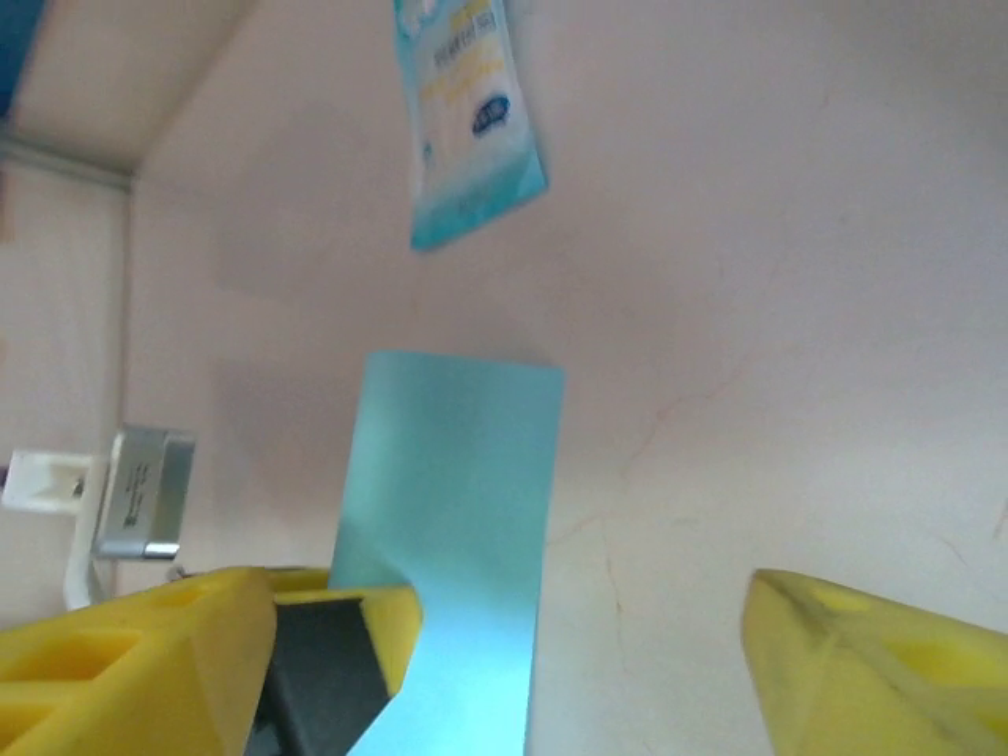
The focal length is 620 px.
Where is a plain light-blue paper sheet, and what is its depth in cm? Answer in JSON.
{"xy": [449, 476], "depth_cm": 25.6}
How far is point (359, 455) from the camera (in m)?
0.26
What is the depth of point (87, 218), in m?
0.79
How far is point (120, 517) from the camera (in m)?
0.19
